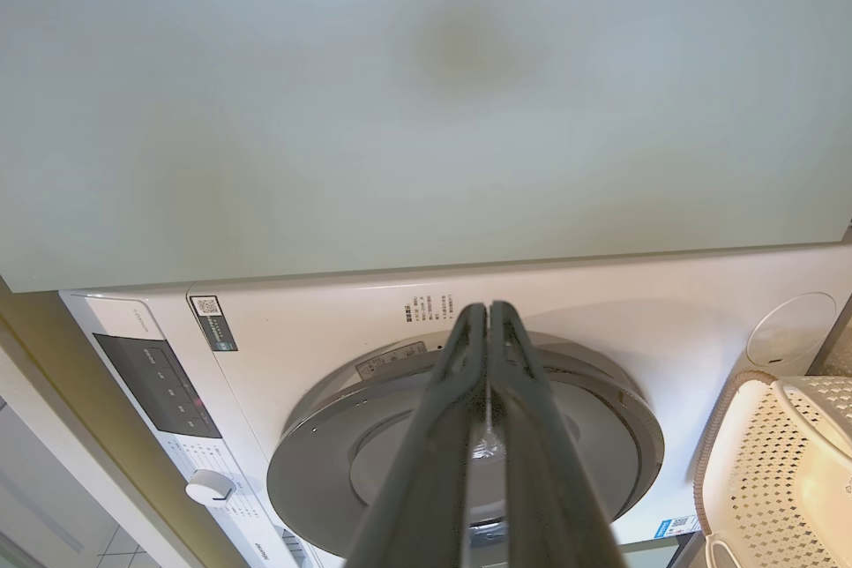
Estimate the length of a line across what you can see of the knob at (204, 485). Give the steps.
Actual span ≈ 4.8 cm
Opposite edges: (190, 478), (227, 497)
Span in pixels = sqrt((227 - 190)^2 + (497 - 478)^2) = 42 px
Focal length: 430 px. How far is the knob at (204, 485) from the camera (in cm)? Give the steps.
Distance = focal length * actual span / span in pixels = 430 * 4.8 / 42 = 49.1 cm
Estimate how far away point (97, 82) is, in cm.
26.9
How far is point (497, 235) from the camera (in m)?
0.38
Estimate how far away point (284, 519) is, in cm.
47.6
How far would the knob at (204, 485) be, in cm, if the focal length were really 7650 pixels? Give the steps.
Distance = focal length * actual span / span in pixels = 7650 * 4.8 / 42 = 874.3 cm
